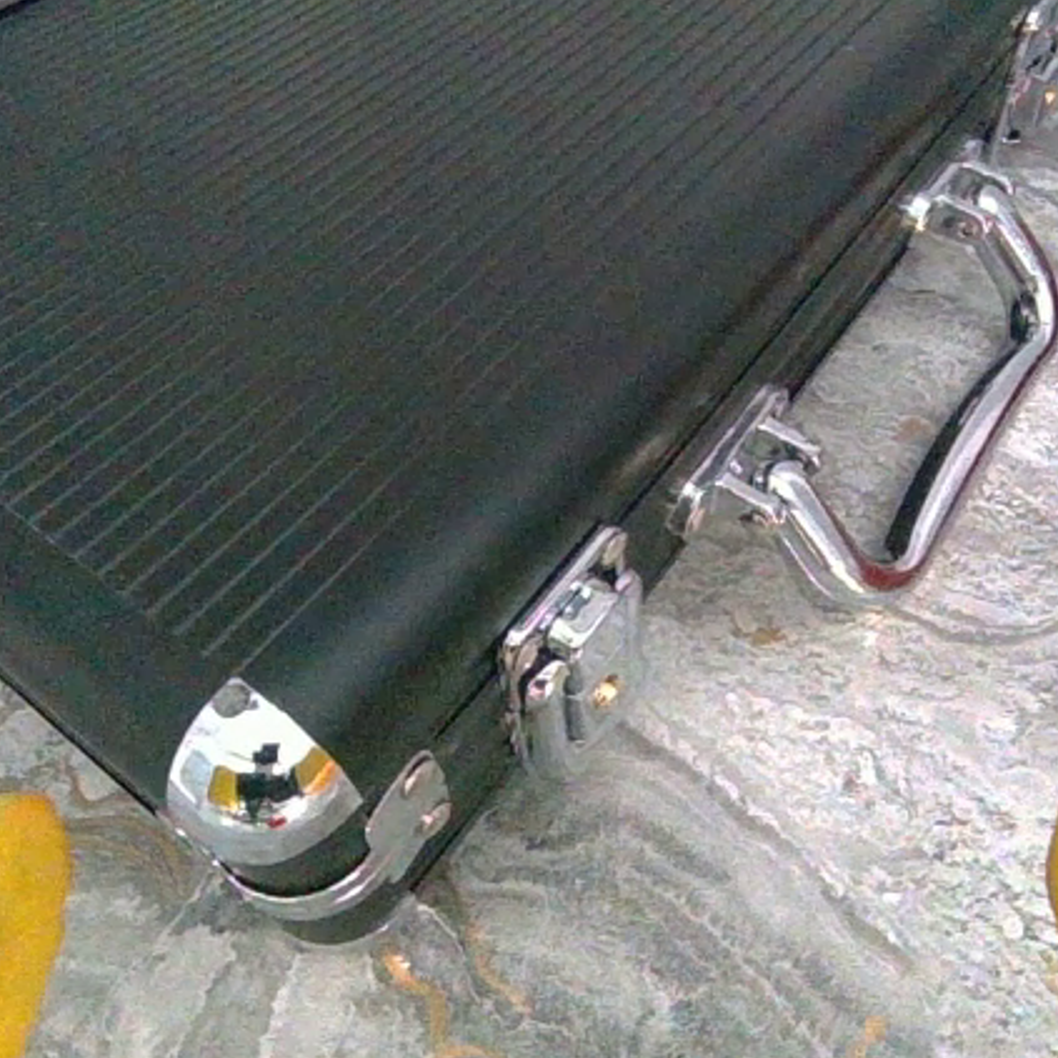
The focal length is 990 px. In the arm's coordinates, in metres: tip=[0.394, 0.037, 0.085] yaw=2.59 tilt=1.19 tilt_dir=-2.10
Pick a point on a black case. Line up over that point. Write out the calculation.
Black case: at (221, 313)
Spot straight below the gripper: (575, 1029)
Offset right in the picture ≈ -0.052 m
Offset up in the picture ≈ 0.084 m
Picture right, in the arm's axes = (cos(yaw), sin(yaw)) = (cos(2.59), sin(2.59)) = (-0.852, 0.524)
Picture up, in the arm's axes = (-sin(yaw), cos(yaw)) = (-0.524, -0.852)
Move = offset right * picture right + offset up * picture up = -0.052 * (-0.852, 0.524) + 0.084 * (-0.524, -0.852) = (0.000, -0.099) m
Target = tip + move = (0.394, 0.037) + (0.000, -0.099) = (0.394, -0.062) m
Distance to move = sqrt(0.000^2 + (-0.099)^2) = 0.099 m
Lined up to begin with (within 0.02 m)? 0.099 >= 0.02, so no
